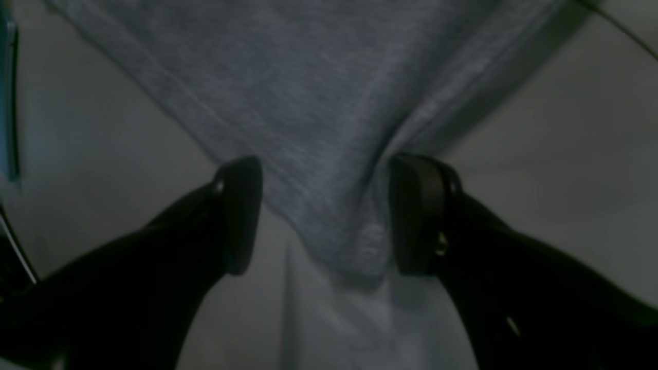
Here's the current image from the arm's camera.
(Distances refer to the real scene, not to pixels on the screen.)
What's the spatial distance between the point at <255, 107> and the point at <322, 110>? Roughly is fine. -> 4 centimetres
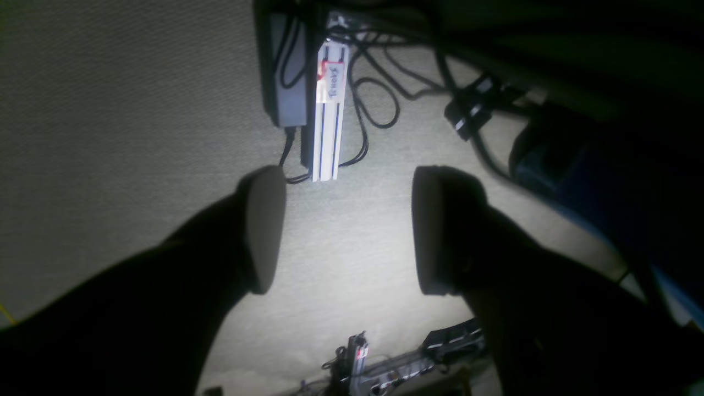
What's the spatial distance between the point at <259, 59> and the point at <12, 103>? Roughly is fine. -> 38 centimetres
